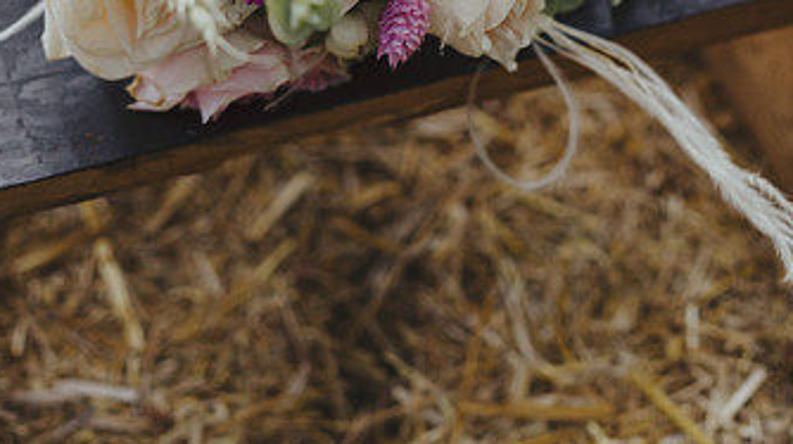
Tell me the distance from the viewpoint to the pink rose at (238, 81). In cm, please.
=> 83.1 centimeters
